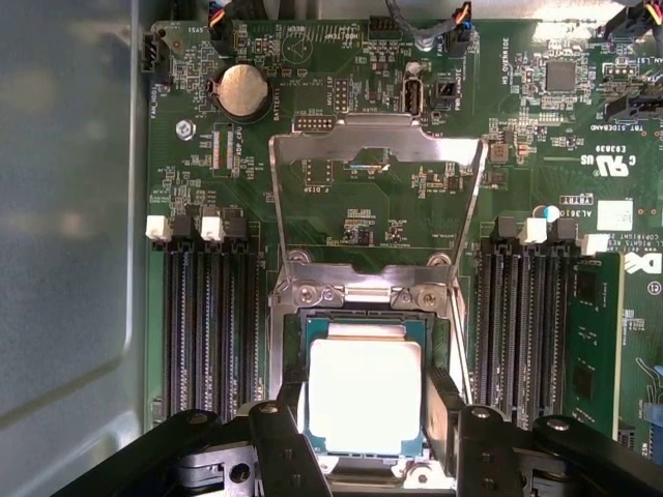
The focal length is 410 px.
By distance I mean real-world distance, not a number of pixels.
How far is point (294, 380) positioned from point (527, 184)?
4.53 inches

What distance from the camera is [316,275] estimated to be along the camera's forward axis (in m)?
0.16

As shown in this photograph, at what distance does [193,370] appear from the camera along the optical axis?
0.16 metres

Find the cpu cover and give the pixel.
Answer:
[373, 145]

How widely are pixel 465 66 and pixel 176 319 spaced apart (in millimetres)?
151

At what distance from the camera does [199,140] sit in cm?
16.4

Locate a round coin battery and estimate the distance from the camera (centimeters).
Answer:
(240, 90), 15.8 centimeters

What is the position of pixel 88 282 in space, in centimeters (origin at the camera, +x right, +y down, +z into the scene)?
(-8.2, 1.0, 13.6)

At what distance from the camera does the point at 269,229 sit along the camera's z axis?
163 millimetres

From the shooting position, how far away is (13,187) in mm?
104

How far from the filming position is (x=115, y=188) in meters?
0.15

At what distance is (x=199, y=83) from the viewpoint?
0.16 meters

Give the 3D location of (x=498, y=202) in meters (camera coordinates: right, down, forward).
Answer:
(0.065, -0.020, 0.159)

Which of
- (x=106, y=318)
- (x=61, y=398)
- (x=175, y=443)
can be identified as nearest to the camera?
(x=175, y=443)

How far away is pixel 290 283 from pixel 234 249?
0.083 feet

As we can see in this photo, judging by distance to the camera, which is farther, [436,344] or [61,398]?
[436,344]

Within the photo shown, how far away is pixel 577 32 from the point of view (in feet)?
0.51

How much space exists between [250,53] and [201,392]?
13.8 centimetres

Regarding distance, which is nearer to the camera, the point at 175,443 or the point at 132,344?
the point at 175,443
